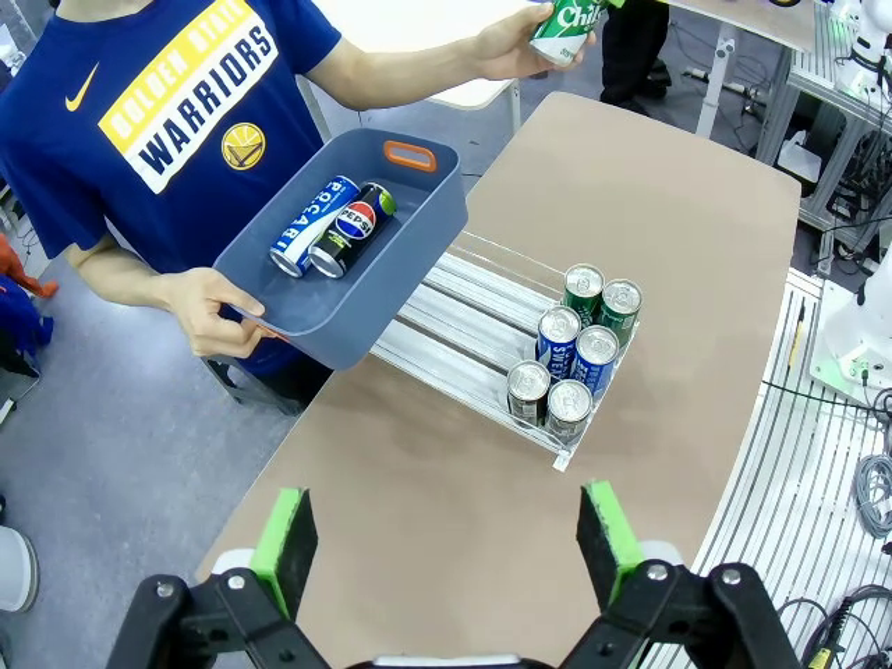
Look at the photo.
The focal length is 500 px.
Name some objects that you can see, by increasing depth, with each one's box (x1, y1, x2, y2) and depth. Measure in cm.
black soda can: [309, 183, 397, 279], 55.5 cm
blue soda can: [270, 176, 360, 277], 55.7 cm
blue soda can: [571, 326, 619, 397], 57.5 cm
black soda can: [507, 361, 551, 426], 58.6 cm
blue soda can: [537, 307, 581, 382], 59.3 cm
clear display rack: [372, 233, 610, 471], 77.5 cm

